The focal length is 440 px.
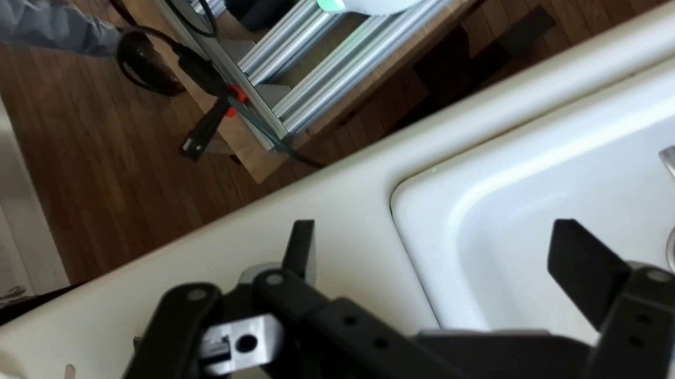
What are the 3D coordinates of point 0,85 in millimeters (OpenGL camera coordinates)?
(-1477, 459, -1964)

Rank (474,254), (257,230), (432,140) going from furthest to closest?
(257,230), (474,254), (432,140)

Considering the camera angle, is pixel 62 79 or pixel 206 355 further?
pixel 62 79

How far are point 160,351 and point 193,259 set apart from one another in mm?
475

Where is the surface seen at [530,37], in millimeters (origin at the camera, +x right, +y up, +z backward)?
(529, 418, -1172)

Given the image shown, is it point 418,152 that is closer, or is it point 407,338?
point 407,338

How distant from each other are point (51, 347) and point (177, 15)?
1.592ft

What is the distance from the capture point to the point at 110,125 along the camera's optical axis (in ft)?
5.84

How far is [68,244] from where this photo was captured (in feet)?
6.22

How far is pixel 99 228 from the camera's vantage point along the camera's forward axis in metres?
1.83

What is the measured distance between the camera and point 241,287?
0.12 metres

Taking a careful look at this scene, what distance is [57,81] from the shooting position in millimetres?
1857

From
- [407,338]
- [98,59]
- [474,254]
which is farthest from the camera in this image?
[98,59]

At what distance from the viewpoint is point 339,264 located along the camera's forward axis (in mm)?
480

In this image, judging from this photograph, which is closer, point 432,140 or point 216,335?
point 216,335

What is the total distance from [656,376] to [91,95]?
2.06 metres

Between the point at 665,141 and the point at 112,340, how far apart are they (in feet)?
2.47

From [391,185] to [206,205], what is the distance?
1.32 m

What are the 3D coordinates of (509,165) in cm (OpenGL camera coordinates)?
(16.0, 2.2, -39.8)

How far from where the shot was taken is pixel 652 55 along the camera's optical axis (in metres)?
0.36

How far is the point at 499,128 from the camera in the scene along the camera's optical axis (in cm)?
41.0

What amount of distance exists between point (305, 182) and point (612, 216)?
40.2 cm

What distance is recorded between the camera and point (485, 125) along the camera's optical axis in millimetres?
414
